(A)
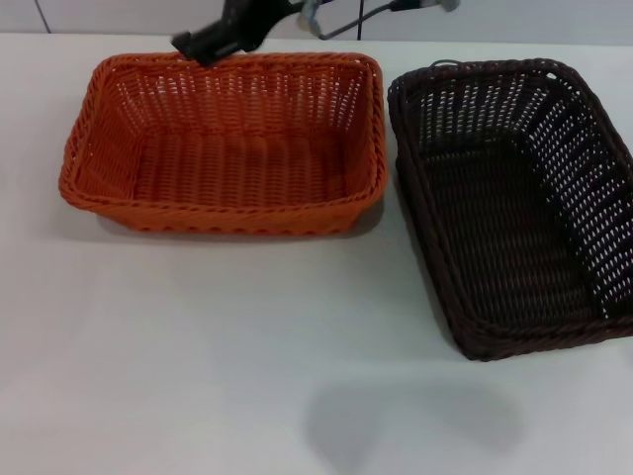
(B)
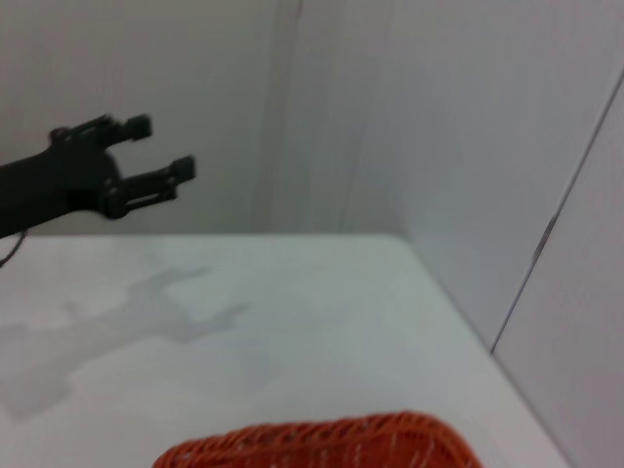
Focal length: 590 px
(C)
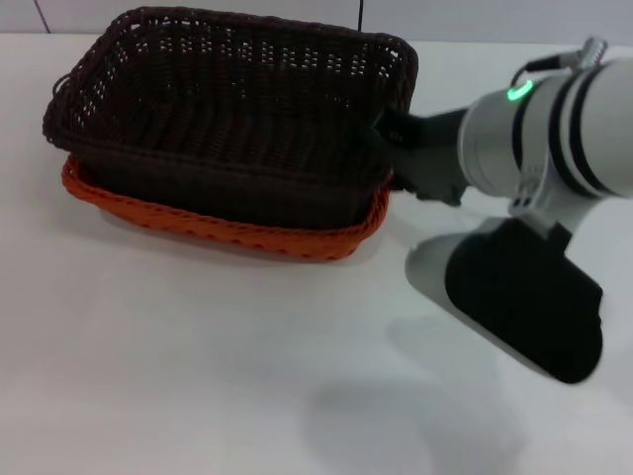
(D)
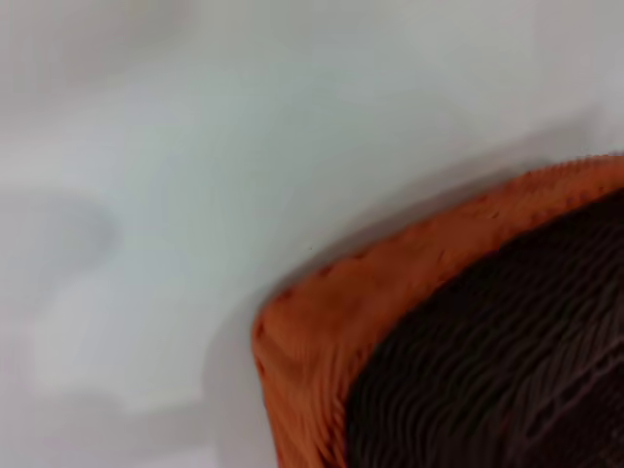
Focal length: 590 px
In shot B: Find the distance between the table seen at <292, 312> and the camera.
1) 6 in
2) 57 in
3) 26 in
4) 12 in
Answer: 3
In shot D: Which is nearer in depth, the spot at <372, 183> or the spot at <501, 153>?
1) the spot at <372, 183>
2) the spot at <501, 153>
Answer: 1
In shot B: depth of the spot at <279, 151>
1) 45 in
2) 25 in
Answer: 1
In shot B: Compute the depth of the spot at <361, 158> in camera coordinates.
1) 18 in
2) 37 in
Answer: 2
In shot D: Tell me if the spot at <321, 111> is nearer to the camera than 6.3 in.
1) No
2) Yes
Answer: 1
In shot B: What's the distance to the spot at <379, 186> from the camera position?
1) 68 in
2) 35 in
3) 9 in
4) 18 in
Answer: 2
